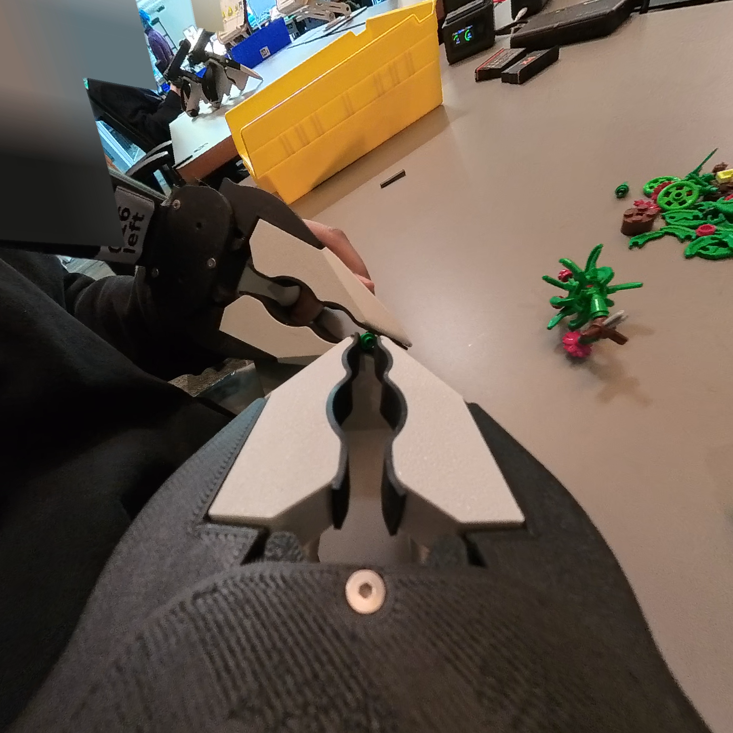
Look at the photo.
[INFO] the spot at (114, 488) range from camera (mm): 173
[INFO] deeper of the spot at (440, 185) and the spot at (237, 714): spot at (440, 185)
[INFO] the spot at (690, 191) depth from viewpoint (mm): 198
[INFO] the spot at (189, 408) observed depth (mm): 281
[INFO] nearer item, the spot at (672, 85) vs the spot at (348, 693): spot at (348, 693)
[INFO] d(the spot at (189, 408), the spot at (348, 693)) (mm): 283
[INFO] line length the spot at (114, 488) to the spot at (672, 85) (mm): 511
